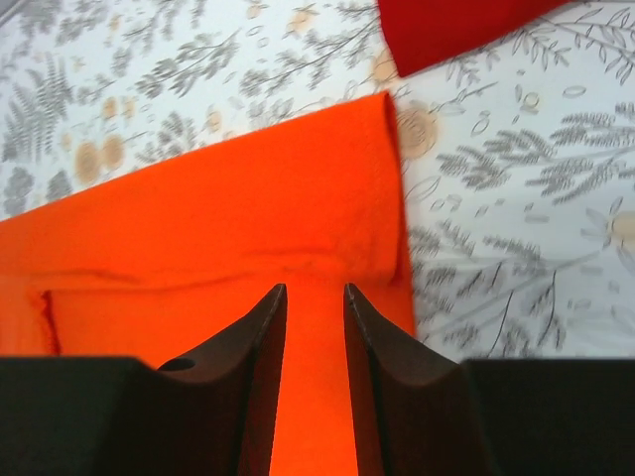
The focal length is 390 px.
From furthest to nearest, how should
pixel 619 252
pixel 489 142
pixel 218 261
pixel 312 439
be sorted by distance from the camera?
1. pixel 218 261
2. pixel 312 439
3. pixel 489 142
4. pixel 619 252

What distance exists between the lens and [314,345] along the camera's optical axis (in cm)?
23.7

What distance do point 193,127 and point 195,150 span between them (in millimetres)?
19

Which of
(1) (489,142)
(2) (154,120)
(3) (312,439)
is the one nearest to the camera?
(1) (489,142)

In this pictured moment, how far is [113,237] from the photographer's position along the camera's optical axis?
330mm

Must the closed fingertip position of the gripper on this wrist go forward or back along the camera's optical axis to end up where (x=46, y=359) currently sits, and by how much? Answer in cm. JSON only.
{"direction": "back", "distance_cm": 11.5}

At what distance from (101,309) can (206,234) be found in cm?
15.5

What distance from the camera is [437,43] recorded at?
0.182 metres

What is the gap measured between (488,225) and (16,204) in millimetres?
485

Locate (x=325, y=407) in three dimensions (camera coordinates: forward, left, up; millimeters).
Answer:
(237, -5, -100)

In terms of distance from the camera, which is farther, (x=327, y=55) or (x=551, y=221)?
(x=327, y=55)

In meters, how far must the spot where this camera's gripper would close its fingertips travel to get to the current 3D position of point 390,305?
0.076

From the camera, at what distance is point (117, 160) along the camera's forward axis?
1.086ft

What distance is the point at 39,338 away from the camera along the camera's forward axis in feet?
1.309

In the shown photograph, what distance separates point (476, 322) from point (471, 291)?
0.016 metres

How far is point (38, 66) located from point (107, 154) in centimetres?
15.1

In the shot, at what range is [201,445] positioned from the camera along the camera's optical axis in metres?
0.055

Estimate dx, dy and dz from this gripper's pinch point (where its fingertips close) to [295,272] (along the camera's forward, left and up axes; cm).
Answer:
(9.2, 1.3, 0.1)

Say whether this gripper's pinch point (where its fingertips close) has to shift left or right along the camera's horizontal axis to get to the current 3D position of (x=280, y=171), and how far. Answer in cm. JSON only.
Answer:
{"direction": "left", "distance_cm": 2.2}

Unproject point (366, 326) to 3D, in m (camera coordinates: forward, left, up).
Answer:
(0.099, -0.012, -0.022)

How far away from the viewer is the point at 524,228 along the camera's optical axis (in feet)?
0.586

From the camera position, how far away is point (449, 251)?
0.643 feet

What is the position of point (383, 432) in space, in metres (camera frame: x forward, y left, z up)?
(0.061, -0.010, -0.030)

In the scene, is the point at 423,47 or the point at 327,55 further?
the point at 327,55

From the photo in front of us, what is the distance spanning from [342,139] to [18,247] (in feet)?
1.283

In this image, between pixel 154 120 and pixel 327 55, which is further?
pixel 154 120

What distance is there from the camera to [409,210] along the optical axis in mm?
206
